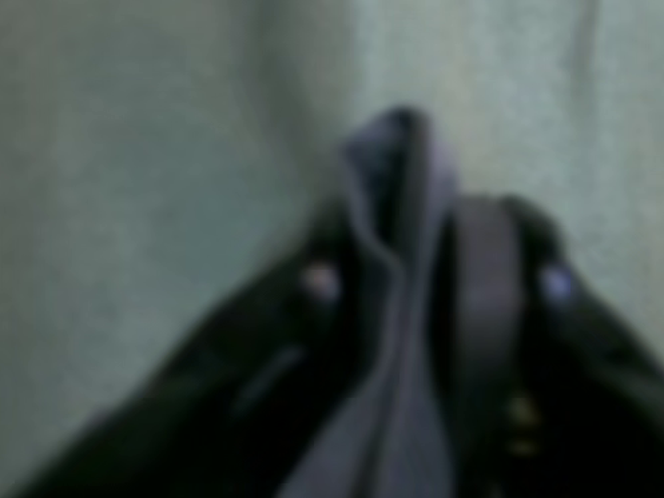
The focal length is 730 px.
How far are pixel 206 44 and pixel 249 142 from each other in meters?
0.02

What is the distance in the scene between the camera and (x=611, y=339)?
0.275 ft

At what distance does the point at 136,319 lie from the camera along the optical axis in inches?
4.82

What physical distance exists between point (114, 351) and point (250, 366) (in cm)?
4.7

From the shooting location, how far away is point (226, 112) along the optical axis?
0.420ft

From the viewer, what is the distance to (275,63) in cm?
12.9

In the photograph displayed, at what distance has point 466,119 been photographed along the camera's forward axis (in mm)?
127

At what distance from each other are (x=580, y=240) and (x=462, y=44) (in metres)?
0.04

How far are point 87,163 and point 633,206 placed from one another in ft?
0.31

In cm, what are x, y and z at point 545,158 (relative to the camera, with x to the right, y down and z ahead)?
(3.8, -1.6, 12.6)

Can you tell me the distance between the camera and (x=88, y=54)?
0.13 metres

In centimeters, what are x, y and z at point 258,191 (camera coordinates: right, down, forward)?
(-1.2, -0.9, 12.6)

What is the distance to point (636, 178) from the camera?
0.12 meters

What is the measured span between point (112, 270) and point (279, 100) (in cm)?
4.0

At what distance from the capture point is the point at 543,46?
0.424 feet

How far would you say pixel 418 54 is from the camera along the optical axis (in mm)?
129

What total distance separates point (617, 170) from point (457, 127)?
3.0 cm

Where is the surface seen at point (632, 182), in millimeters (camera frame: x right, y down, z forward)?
(54, -12, 125)
